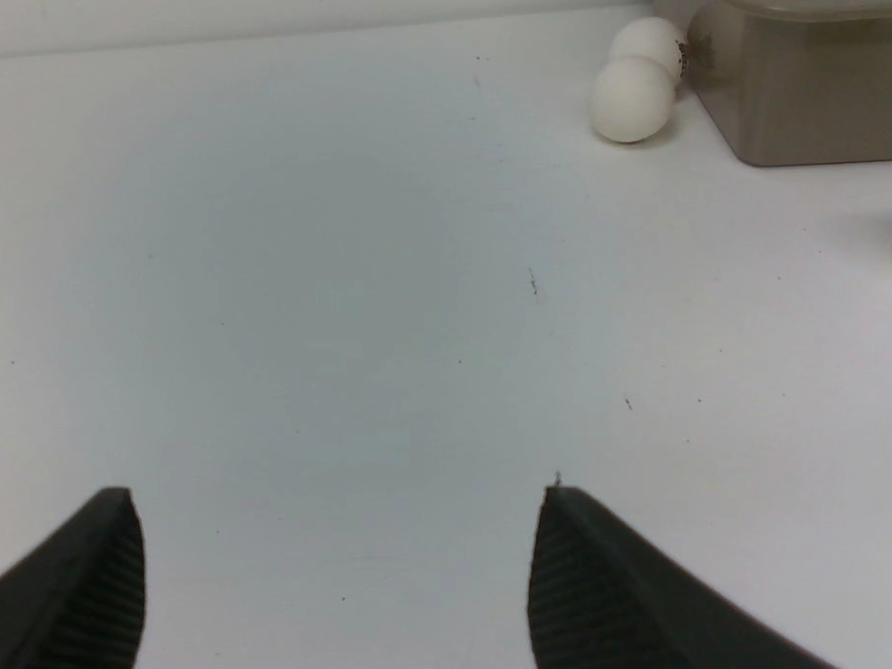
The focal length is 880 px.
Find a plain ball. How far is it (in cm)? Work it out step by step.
Location: (633, 91)
Edge pixels: (632, 56), (632, 142)
Apparent size = 142 - 56 = 86 px
True size ≈ 3.9 cm
Depth = focal length * true size / apparent size = 880 * 3.9 / 86 = 39.9 cm
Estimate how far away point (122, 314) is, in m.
0.363
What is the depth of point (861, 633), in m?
0.243
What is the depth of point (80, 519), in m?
0.103
